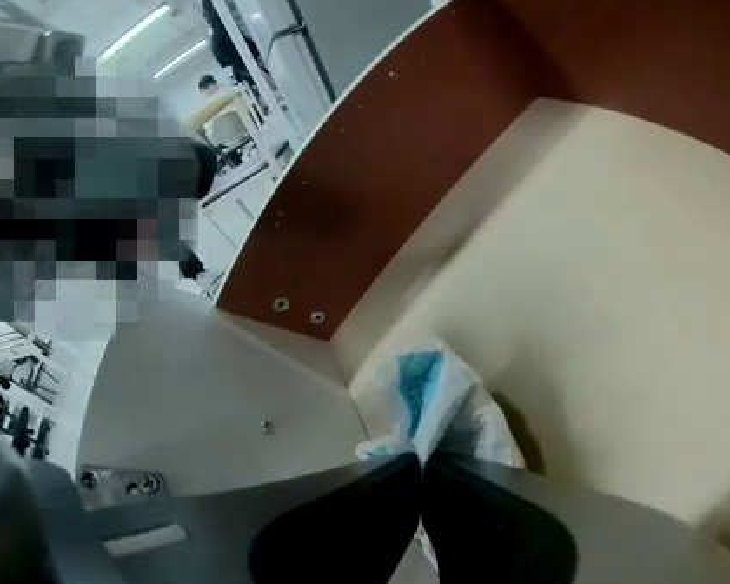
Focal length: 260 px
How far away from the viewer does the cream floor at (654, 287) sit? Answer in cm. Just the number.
7.2

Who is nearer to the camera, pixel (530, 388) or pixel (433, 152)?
pixel (530, 388)

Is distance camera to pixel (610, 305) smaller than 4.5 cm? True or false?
false

